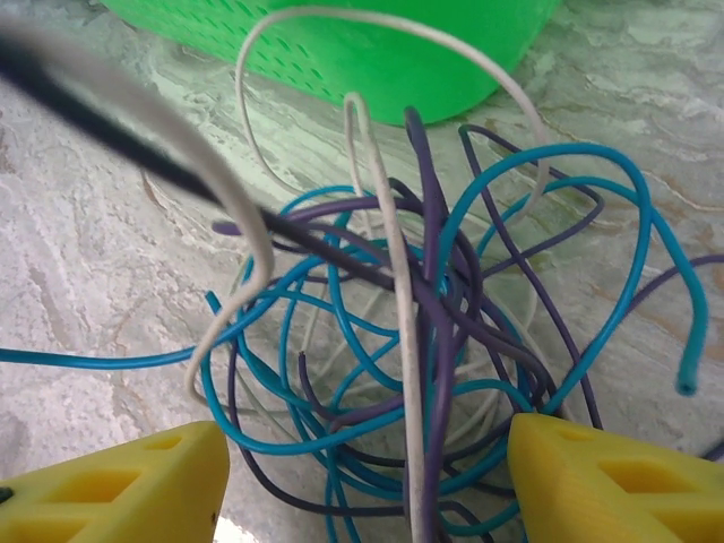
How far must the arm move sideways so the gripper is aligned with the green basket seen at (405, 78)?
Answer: 1.1 centimeters right.
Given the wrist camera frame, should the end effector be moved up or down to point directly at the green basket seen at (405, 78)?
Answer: Up.
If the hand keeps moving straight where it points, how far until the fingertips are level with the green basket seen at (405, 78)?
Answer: Approximately 6.1 centimeters.
